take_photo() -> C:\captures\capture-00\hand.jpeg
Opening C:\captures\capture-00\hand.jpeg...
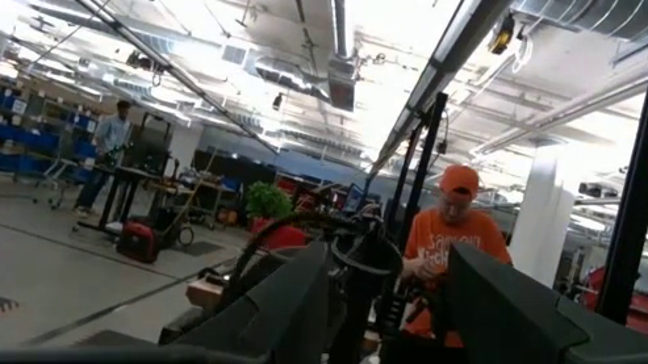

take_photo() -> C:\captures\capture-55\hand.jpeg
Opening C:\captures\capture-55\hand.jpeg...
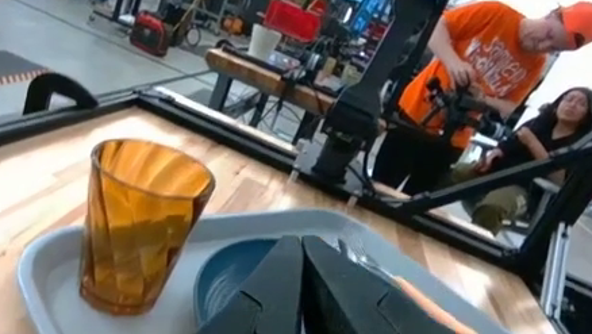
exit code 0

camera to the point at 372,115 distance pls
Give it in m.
The camera is 0.71 m from the point at 372,115.
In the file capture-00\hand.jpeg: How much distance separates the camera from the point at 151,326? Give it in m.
The point at 151,326 sits about 3.42 m away.
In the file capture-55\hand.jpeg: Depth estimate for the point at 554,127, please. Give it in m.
The depth is 2.67 m.
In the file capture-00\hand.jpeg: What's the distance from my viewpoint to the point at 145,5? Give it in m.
Close to 5.27 m.
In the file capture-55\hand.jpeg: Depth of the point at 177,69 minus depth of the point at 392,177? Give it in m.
The point at 177,69 is 2.97 m farther back.
